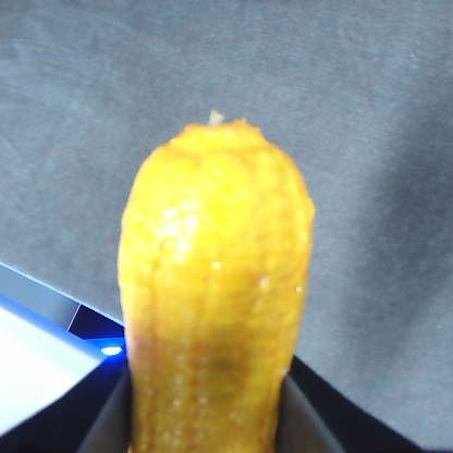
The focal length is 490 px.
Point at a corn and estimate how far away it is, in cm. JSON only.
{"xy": [217, 306], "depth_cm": 9.4}
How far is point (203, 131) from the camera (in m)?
0.104
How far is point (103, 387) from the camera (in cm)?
10.1
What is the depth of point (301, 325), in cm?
29.2
